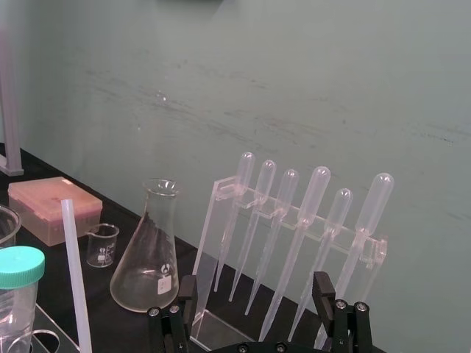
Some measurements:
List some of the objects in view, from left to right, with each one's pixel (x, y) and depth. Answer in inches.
1. small glass beaker: [9, 220]; 10.4 in
2. pink plastic box: [37, 204]; 16.3 in
3. translucent plastic stand: [43, 323]; 9.1 in
4. small glass beaker: [101, 252]; 15.4 in
5. glass Erlenmeyer flask: [146, 276]; 13.0 in
6. clear acrylic tube holder: [210, 332]; 13.2 in
7. plastic transfer pipette: [246, 164]; 10.7 in
8. plastic transfer pipette: [268, 170]; 10.2 in
9. translucent plastic stand: [279, 244]; 26.4 in
10. plastic transfer pipette: [288, 184]; 9.9 in
11. plastic transfer pipette: [319, 179]; 9.1 in
12. plastic transfer pipette: [341, 206]; 9.1 in
13. plastic transfer pipette: [382, 185]; 8.6 in

